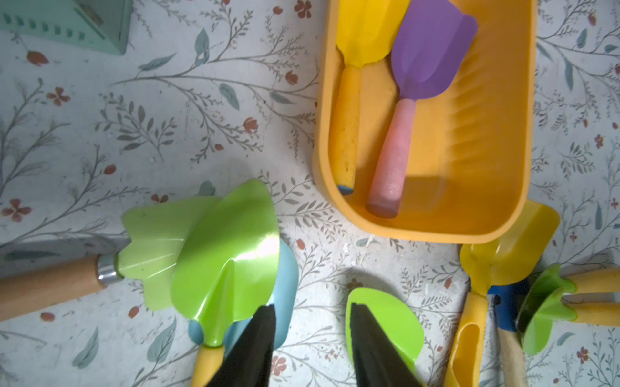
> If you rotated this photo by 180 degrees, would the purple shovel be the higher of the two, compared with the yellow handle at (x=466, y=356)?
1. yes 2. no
2.
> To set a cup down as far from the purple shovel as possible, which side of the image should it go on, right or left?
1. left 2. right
1.
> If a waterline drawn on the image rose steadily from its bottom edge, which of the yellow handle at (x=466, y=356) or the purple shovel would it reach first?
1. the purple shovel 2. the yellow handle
2.
